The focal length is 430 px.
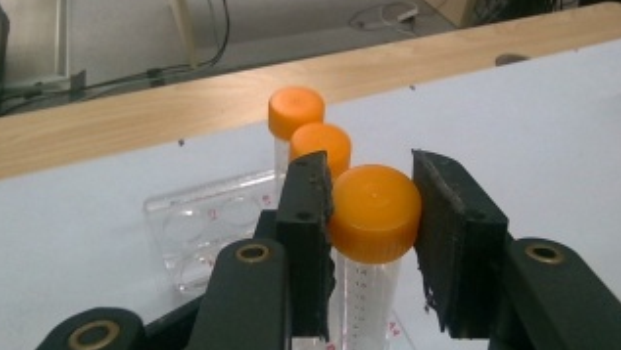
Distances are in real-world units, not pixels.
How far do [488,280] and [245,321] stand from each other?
1.81 inches

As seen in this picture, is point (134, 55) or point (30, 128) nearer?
point (30, 128)

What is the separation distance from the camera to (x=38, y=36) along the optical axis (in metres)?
1.710

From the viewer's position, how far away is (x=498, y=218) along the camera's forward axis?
0.246 ft

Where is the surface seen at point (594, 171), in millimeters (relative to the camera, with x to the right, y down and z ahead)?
(212, -3, 308)

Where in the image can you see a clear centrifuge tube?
[373, 221]

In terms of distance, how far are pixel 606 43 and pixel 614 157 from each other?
0.624ft

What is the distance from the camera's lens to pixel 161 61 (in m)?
1.614

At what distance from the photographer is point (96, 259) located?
0.815 feet

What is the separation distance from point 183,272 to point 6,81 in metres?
1.695

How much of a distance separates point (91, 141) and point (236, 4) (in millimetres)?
1778

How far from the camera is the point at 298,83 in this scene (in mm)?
409

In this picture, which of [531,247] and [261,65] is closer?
[531,247]

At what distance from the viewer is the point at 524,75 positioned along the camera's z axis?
1.287 ft

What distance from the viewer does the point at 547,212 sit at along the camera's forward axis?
0.917ft

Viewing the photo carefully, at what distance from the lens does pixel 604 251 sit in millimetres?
259

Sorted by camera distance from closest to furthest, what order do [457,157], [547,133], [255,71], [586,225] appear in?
[586,225] → [457,157] → [547,133] → [255,71]

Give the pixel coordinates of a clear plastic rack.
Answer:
[196,231]

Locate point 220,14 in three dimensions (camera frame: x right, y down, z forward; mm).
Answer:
(-387, -693, 1859)
